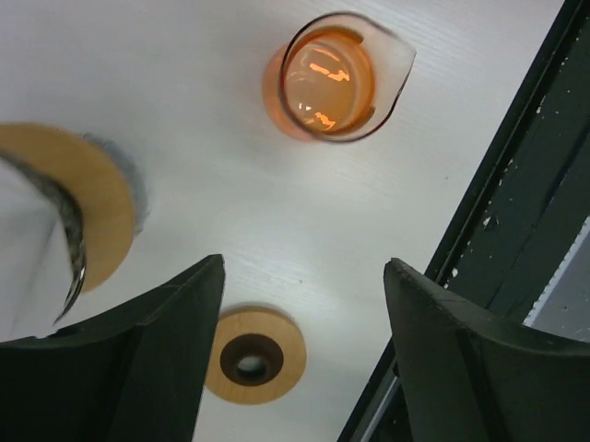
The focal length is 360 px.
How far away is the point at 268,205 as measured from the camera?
13.94 inches

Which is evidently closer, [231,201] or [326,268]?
[231,201]

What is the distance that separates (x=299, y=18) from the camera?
0.308 meters

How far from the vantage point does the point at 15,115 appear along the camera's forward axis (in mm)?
307

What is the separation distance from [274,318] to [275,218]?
10.7 cm

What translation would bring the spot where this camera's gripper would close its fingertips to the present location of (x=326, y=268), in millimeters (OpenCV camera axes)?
(28, 30, 231)

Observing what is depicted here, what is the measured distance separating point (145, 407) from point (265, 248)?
290mm

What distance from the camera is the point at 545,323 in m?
0.428

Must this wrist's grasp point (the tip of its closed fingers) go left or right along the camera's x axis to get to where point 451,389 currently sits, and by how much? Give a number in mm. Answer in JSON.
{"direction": "right", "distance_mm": 33}

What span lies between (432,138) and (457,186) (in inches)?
2.30

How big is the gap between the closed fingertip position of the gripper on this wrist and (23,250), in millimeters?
185

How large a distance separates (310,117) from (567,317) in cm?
39.2

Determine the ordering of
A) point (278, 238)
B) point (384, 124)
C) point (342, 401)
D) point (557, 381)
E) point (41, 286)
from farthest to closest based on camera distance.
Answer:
1. point (342, 401)
2. point (278, 238)
3. point (384, 124)
4. point (41, 286)
5. point (557, 381)

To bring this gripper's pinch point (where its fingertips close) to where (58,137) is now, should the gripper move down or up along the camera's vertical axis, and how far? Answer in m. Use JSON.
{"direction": "up", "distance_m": 0.071}

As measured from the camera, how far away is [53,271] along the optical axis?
172mm

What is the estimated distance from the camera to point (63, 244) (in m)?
0.171

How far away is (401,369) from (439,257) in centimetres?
29.9

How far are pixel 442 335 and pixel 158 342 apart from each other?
0.218ft

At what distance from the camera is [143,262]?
35.8 cm

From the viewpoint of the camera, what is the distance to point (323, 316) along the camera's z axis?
1.303ft

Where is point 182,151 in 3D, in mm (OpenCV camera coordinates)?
(-108, -65, 330)

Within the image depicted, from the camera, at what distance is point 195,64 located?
1.020 ft

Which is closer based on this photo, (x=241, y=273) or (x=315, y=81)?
(x=315, y=81)

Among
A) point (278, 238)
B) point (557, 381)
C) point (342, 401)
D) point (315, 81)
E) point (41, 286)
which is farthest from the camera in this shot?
point (342, 401)

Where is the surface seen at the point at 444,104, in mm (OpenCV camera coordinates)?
(139, -112, 343)

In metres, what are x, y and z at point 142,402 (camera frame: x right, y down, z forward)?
(-0.033, 0.039, 0.076)
